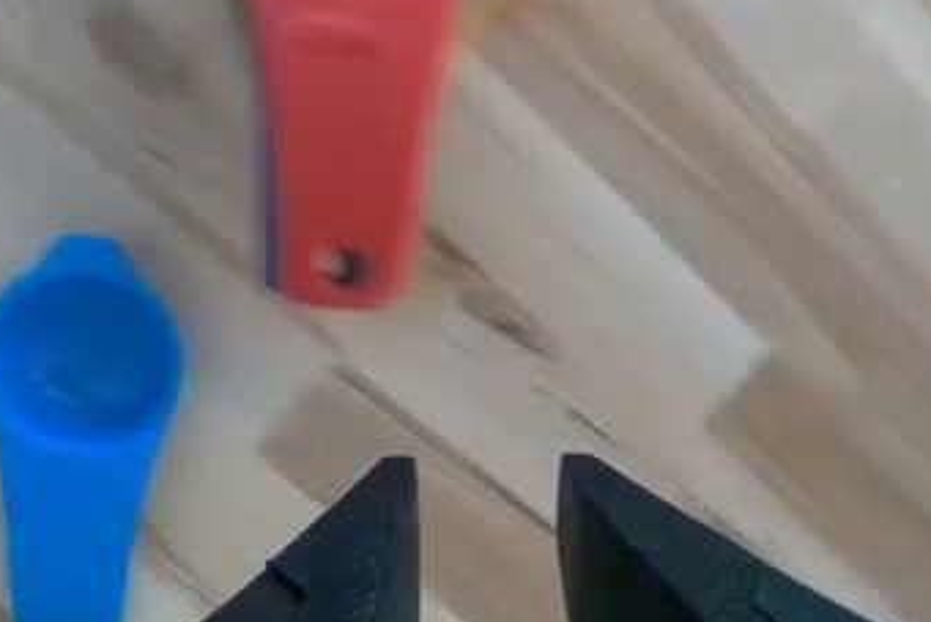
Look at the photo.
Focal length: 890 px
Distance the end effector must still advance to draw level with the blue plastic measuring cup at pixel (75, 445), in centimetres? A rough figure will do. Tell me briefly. 12 cm in the pointing direction.
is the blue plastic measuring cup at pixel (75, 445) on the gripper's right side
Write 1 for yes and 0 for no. 0
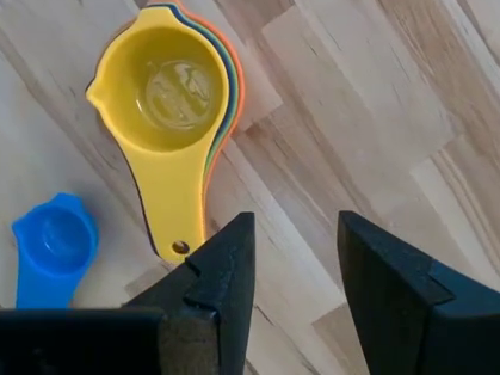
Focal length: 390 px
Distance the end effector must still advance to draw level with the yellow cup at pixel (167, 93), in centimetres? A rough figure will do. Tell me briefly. 15 cm in the pointing direction.
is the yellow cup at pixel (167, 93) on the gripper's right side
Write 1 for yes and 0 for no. 0
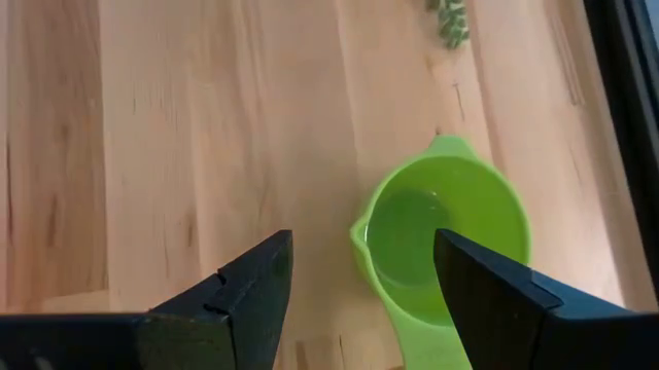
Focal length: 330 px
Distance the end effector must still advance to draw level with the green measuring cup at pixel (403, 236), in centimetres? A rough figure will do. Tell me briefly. 7 cm in the pointing direction.
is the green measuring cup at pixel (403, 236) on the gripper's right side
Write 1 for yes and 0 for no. 1
